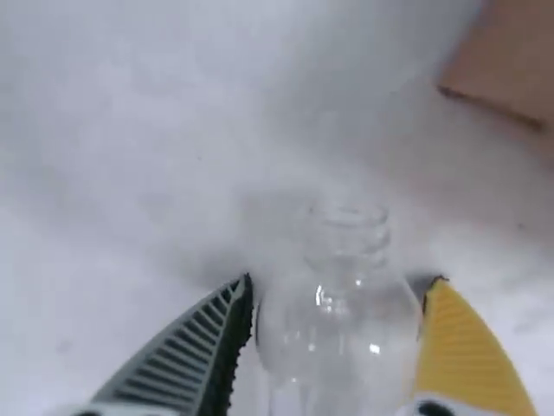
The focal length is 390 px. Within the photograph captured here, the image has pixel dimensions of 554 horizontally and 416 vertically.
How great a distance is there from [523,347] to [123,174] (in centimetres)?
14.2

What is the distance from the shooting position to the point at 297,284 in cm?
10.8

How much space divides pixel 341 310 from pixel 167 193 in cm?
5.8

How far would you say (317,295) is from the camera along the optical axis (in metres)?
0.10

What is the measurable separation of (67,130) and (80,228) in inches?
1.17

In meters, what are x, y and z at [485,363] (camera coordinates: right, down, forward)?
(0.044, 0.033, 0.084)

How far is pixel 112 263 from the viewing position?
0.403 feet

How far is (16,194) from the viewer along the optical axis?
0.11 meters

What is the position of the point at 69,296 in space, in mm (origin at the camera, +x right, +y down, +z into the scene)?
(-68, 29, 129)

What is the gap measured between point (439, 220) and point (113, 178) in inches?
3.70

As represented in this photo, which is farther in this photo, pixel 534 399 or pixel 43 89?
pixel 534 399

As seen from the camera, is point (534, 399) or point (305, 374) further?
point (534, 399)

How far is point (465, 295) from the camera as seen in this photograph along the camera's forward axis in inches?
4.92

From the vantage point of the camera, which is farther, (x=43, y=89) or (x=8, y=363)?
(x=8, y=363)

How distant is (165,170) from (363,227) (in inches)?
2.25

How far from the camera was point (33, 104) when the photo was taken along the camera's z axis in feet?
0.34

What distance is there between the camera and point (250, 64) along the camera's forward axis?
0.10 m

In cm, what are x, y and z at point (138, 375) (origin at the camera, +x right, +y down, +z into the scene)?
(-2.8, 3.4, 8.0)

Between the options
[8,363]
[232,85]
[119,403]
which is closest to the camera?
[119,403]

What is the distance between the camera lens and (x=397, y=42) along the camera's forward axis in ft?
0.31

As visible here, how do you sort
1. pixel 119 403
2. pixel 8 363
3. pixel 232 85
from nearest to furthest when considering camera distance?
pixel 119 403 < pixel 232 85 < pixel 8 363

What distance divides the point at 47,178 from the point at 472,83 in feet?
0.38

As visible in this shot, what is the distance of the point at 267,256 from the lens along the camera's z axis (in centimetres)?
12.0
